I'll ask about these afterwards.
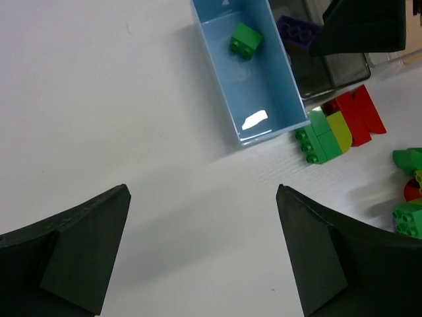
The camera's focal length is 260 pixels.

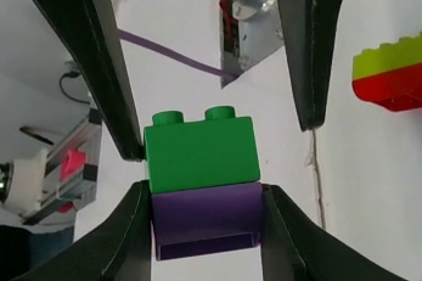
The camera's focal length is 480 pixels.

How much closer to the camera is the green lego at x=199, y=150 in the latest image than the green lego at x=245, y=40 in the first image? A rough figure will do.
6 inches
